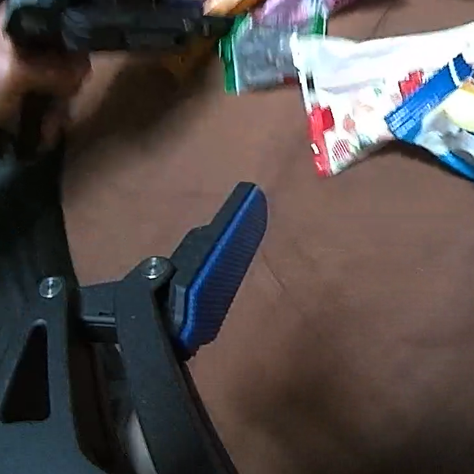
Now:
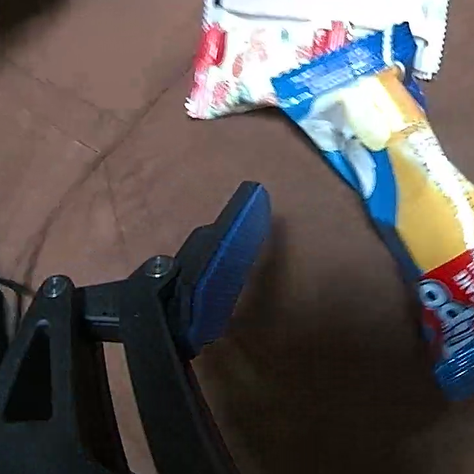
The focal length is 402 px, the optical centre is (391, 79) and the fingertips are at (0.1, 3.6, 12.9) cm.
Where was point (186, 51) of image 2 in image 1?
[297, 132]
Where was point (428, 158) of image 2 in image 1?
out of view
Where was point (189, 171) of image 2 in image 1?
[332, 218]
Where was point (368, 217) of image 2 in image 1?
out of view
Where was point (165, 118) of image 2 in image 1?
[298, 185]
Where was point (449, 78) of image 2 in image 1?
out of view
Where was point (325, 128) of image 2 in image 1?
[435, 136]
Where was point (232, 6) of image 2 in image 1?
[327, 86]
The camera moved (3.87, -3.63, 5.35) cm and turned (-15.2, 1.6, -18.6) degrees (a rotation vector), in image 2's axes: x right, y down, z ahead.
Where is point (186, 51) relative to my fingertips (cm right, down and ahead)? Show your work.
In image 1: (297, 132)
Lens distortion: too large to triangulate
Estimated depth ≈ 17.6 cm
Right of the camera ≈ -10.0 cm
Down from the camera ≈ -1.4 cm
Offset = (right, down, depth) − fingertips = (-10.0, -1.4, 17.6) − (0.1, 3.6, 12.9) = (-10.1, -5.0, 4.7) cm
Is that point where the fingertips would close? no
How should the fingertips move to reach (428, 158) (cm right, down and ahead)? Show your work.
In image 1: out of view, so can't triangulate
Estimated depth ≈ 12.4 cm
Right of the camera = (x − centre x) × depth / focal length = (428 − 391) × 12.4 / 402 = 1.1 cm
Down from the camera = (y − centre y) × depth / focal length = (158 − 79) × 12.4 / 402 = 2.4 cm
Offset = (right, down, depth) − fingertips = (1.1, 2.4, 12.4) − (0.1, 3.6, 12.9) = (1.0, -1.2, -0.5) cm
Is that point where the fingertips would close? maybe
